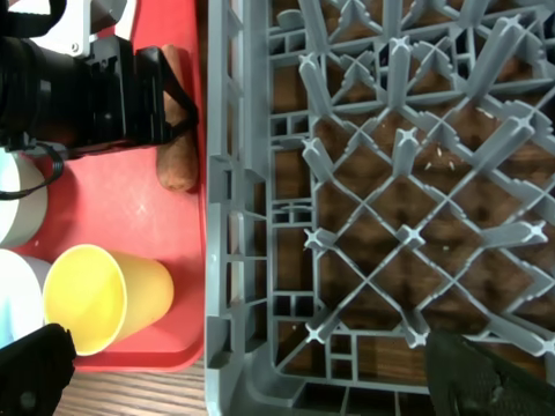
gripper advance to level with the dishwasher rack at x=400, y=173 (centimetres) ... 18.4
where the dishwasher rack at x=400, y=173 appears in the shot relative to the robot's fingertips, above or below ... above
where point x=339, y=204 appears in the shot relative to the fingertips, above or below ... above
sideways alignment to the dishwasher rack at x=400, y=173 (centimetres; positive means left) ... -11.0
